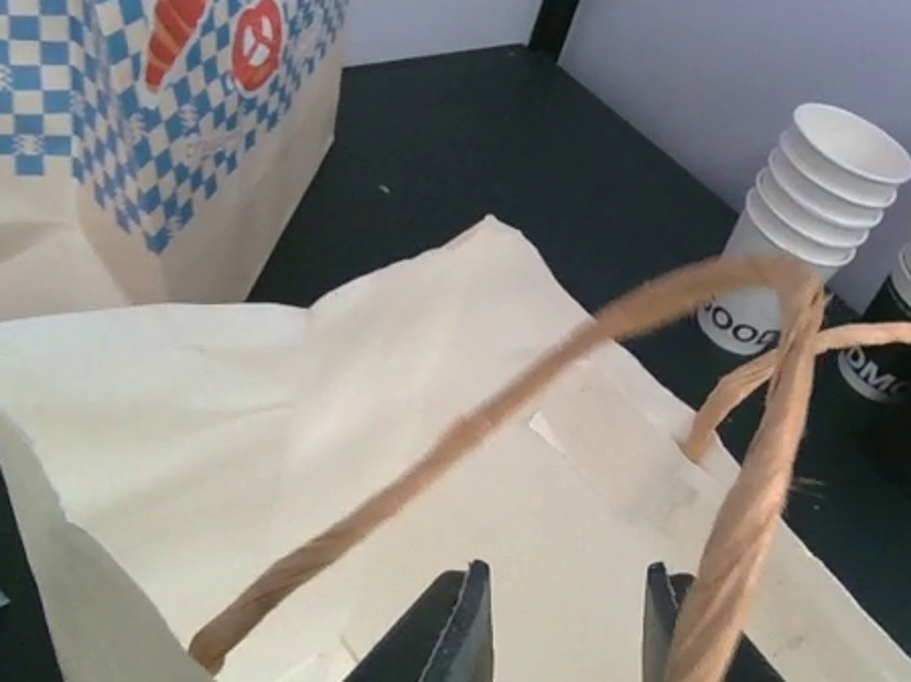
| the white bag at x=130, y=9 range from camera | 0.30 m. |
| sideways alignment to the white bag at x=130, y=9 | Left 0.17 m. |
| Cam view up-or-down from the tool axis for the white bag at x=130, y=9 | Up. |
